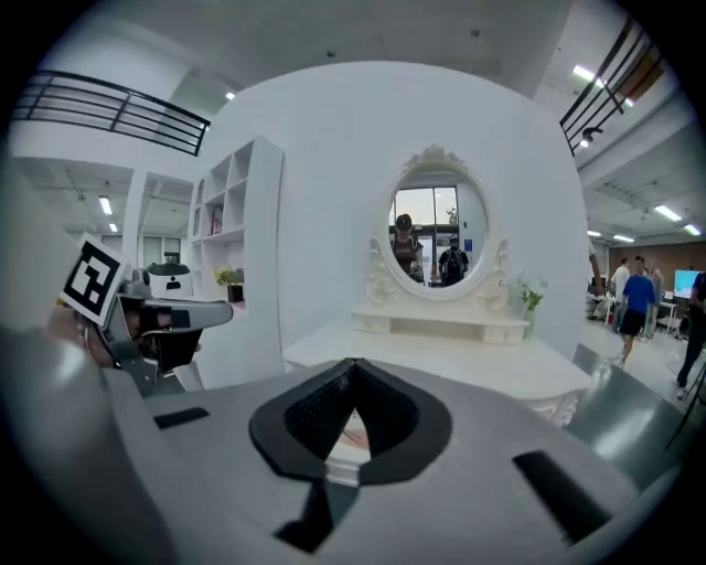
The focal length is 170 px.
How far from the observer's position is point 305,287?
991 millimetres

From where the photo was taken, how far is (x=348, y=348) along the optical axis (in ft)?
1.805

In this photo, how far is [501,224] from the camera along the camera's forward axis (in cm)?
55.2

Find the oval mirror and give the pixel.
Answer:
(438,226)

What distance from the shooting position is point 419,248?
74.1 centimetres

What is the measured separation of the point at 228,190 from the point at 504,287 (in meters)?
1.677

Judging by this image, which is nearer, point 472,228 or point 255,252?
point 472,228

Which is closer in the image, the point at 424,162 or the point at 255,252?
the point at 424,162

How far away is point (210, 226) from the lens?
3.668ft

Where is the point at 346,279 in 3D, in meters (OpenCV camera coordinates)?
(-0.043, 0.012, 0.885)

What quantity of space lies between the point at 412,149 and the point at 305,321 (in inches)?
45.59

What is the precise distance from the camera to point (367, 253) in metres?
0.833

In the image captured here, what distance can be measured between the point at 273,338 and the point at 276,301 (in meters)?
0.253

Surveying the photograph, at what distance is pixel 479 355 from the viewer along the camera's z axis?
445 mm

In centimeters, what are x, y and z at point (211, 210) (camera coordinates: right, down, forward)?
(-123.6, -57.9, 110.0)

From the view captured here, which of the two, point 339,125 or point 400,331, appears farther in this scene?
point 339,125

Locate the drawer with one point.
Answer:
(342, 444)

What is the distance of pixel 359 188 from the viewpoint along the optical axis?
2.705 ft

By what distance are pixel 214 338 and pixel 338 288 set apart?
27.99 inches
